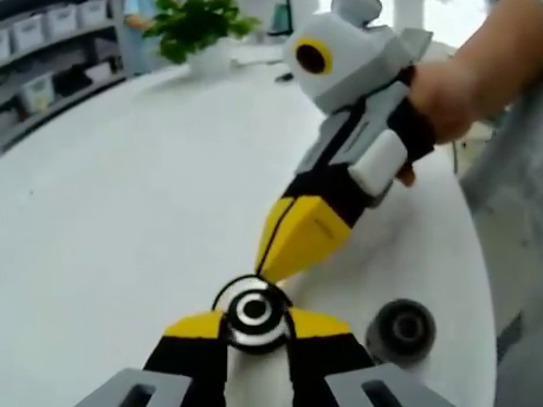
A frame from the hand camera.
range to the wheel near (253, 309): 12.4 cm
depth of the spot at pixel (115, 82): 198.3 cm
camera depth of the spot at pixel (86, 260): 17.8 cm
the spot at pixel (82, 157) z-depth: 34.6 cm
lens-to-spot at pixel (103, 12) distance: 132.4 cm
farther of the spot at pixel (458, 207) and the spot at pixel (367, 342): the spot at pixel (458, 207)
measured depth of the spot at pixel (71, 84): 152.3 cm
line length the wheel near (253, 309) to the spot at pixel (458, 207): 22.7 cm
